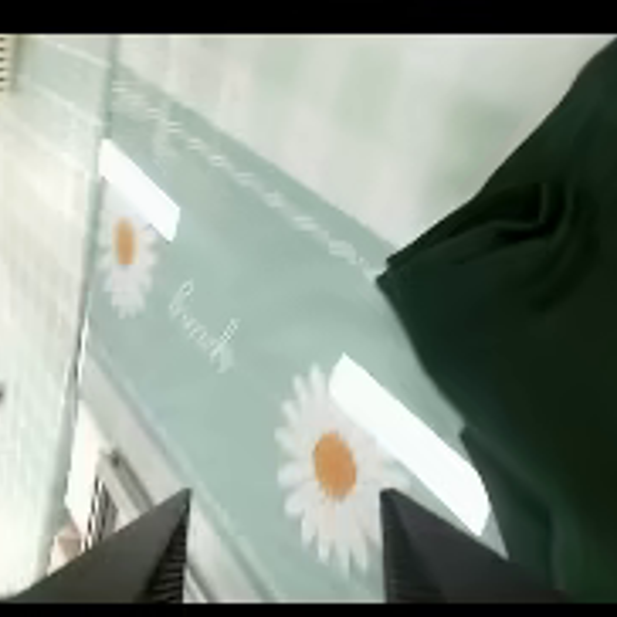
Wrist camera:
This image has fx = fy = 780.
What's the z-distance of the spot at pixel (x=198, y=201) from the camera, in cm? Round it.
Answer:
55
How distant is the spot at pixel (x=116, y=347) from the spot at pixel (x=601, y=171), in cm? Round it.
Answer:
50
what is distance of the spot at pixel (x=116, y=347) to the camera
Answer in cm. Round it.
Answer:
70
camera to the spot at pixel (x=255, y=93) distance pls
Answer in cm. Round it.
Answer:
48
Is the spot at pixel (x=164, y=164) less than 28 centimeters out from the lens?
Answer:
No.
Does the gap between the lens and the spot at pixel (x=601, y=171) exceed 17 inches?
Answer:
No.
